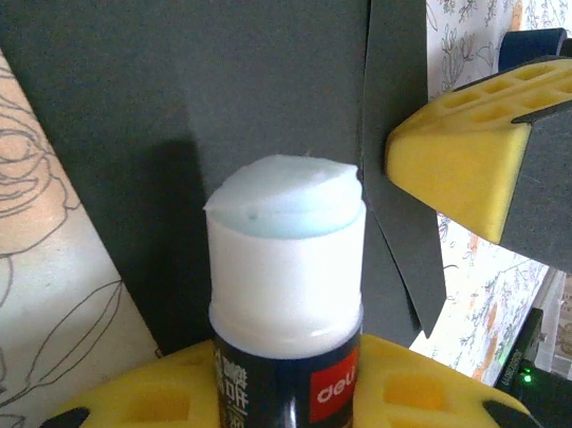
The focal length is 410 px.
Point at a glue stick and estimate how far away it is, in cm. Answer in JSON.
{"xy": [286, 220], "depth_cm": 5.3}
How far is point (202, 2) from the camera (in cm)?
7.5
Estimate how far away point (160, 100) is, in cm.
7.2
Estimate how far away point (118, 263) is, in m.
0.072
